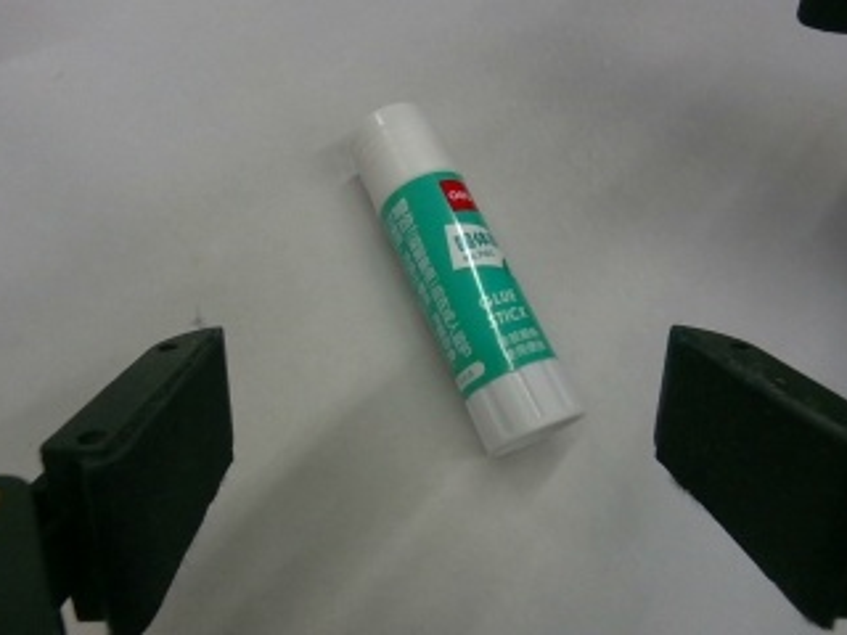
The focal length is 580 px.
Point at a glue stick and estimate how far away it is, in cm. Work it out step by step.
Location: (469, 276)
Edge pixels: (416, 294), (501, 252)
Size in the image = sqrt((501 - 416)^2 + (294 - 252)^2) = 95 px
Actual size: about 2.4 cm
Depth = focal length * actual size / size in the image = 580 * 2.4 / 95 = 14.7 cm
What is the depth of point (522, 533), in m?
0.138
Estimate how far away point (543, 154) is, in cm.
20.0
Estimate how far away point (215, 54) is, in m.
0.190
